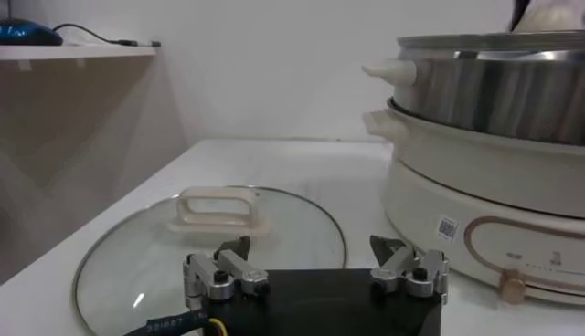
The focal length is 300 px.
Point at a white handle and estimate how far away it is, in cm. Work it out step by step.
Position in the image: (247, 224)
Opposite edges: (177, 208), (259, 212)
Apparent size = sqrt((259 - 177)^2 + (212 - 208)^2) = 82 px
True size ≈ 9.5 cm
Distance from the camera = focal length * true size / apparent size = 300 * 9.5 / 82 = 34.8 cm
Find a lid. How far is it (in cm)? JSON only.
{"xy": [129, 277], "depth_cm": 29.8}
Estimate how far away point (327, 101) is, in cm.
69.1
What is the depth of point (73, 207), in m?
0.862
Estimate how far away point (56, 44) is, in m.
0.471
